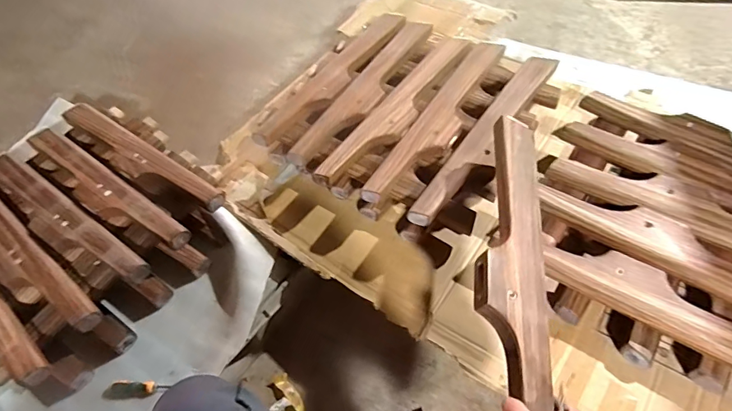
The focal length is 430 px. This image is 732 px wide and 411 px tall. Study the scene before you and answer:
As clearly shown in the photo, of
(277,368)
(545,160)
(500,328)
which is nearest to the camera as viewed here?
(500,328)

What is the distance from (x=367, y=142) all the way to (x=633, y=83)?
0.784 meters

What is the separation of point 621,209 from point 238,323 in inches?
30.08

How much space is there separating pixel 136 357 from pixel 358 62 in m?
0.849

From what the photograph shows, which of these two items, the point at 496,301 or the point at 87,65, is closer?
the point at 496,301

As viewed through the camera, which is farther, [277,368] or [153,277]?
[277,368]

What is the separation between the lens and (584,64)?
4.238 feet

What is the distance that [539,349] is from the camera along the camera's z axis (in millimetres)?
565

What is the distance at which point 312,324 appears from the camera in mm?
1022

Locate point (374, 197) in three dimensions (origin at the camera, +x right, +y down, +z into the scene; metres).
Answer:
(0.016, -0.016, 0.863)

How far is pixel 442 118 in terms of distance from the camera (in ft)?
3.185

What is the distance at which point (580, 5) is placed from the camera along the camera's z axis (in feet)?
5.927

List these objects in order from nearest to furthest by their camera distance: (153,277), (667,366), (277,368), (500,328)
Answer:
1. (500,328)
2. (667,366)
3. (153,277)
4. (277,368)

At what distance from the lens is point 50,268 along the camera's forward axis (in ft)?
2.568

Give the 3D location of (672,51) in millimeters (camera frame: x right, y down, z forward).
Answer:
(1071, -540, 1613)

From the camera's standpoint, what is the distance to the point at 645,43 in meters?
1.641

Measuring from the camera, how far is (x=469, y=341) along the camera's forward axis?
0.788 m

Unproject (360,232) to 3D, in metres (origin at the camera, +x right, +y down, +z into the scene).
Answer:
(-0.014, 0.059, 0.937)

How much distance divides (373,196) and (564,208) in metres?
0.373

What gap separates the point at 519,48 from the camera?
1310 mm

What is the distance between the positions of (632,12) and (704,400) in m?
1.594

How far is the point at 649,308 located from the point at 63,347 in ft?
3.337

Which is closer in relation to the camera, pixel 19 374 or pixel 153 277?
pixel 19 374
